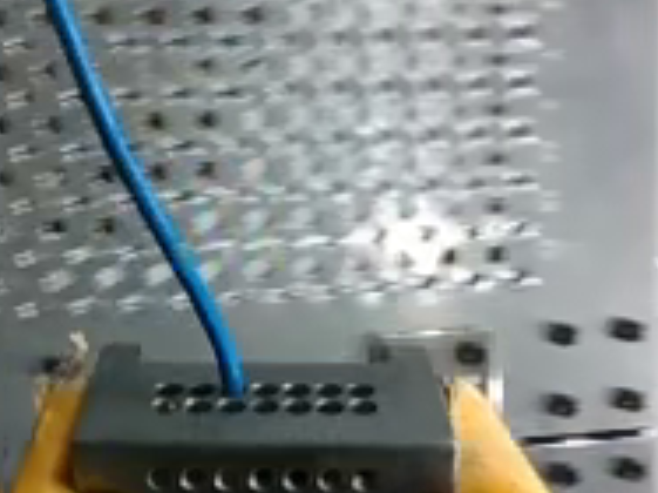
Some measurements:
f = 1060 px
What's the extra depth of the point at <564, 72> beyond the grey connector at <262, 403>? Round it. 0.33 m behind.
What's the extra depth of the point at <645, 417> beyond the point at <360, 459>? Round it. 0.36 m behind.
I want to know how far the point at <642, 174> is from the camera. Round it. Estimated at 0.46 m.
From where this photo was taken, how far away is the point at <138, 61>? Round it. I'd say 0.41 m.
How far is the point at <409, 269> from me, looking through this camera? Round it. It's about 0.44 m away.
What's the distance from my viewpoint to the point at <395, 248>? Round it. Roughly 0.44 m.
